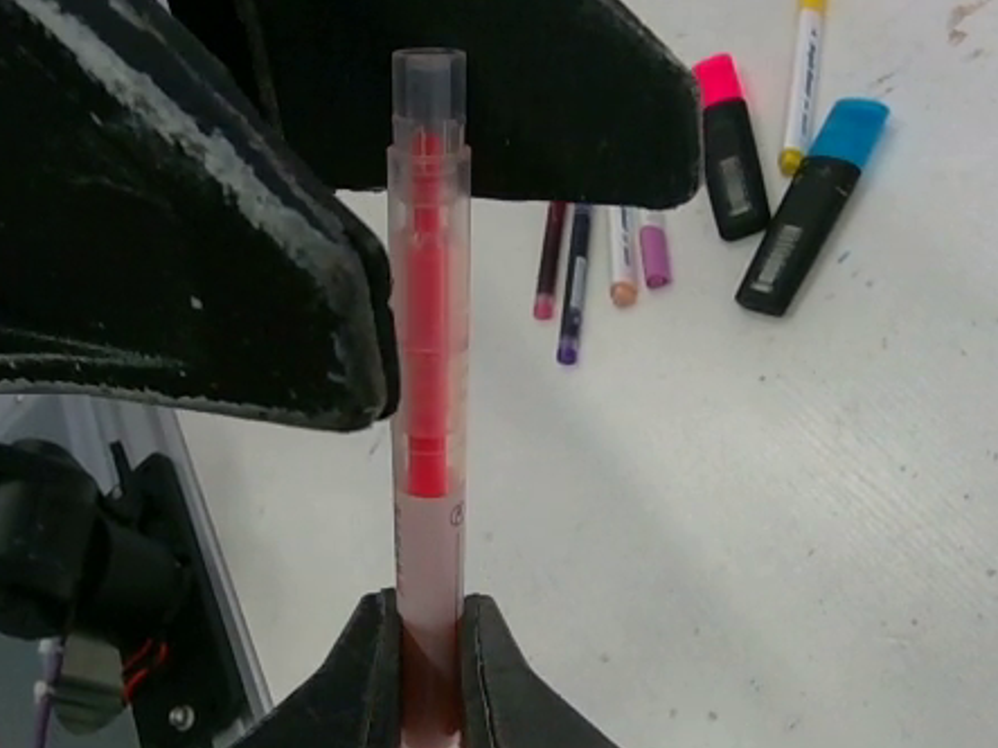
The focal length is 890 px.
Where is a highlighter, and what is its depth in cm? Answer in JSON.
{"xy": [823, 183], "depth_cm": 38.6}
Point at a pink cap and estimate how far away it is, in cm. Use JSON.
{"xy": [719, 77], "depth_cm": 43.9}
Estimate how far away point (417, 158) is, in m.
0.101
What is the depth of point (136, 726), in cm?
49.7
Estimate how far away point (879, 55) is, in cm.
41.3
